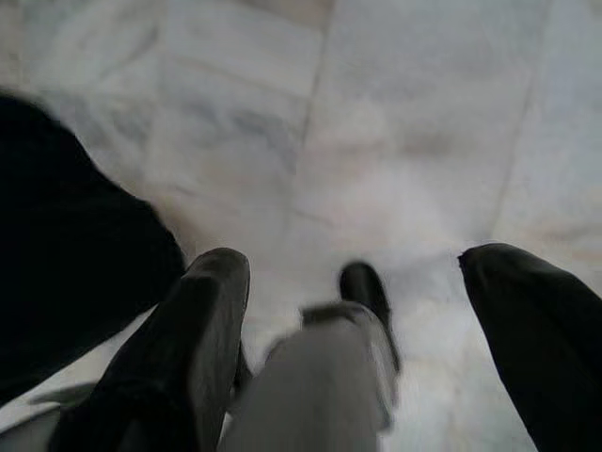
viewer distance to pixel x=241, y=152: 644 millimetres
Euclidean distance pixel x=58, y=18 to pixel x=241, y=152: 580 millimetres
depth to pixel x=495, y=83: 567 millimetres
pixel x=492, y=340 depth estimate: 87 millimetres
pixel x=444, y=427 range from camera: 614 millimetres
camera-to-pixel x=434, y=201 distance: 598 millimetres
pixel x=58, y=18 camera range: 837 millimetres
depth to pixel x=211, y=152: 655 millimetres
